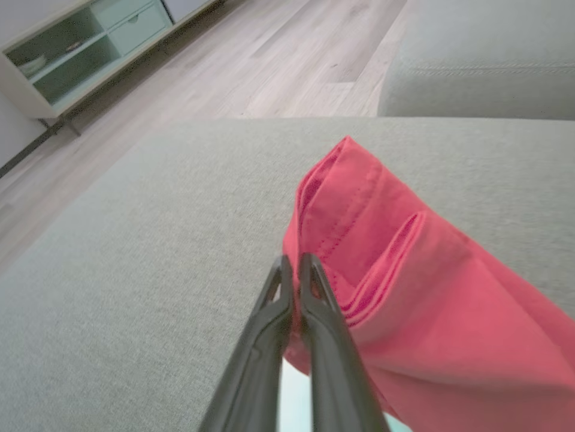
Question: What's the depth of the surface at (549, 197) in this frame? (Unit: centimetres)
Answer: 19.3 cm.

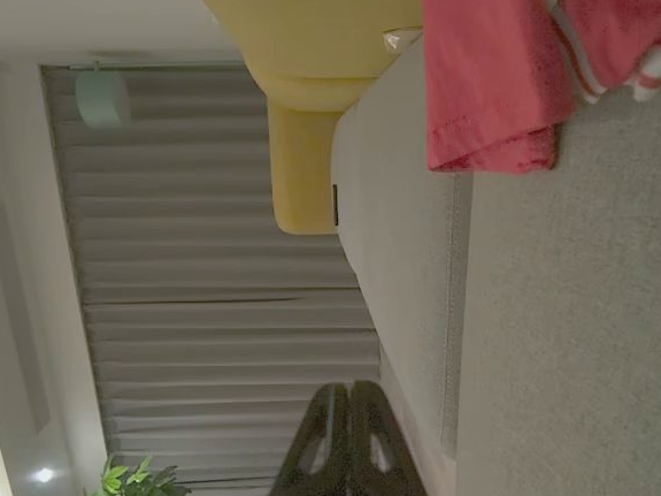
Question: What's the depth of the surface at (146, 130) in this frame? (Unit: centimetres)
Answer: 386.7 cm.

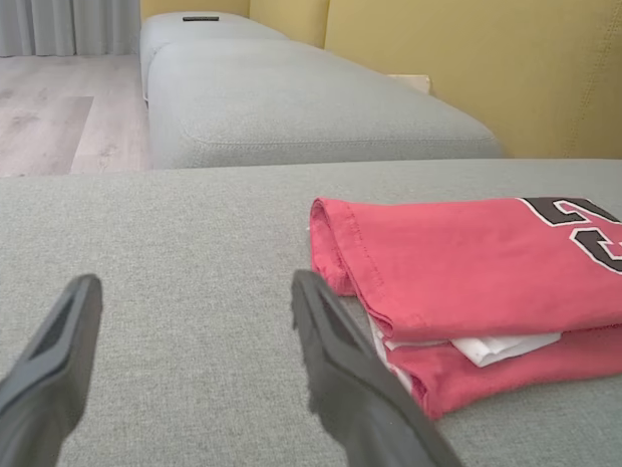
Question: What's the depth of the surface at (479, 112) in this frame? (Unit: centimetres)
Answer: 102.2 cm.

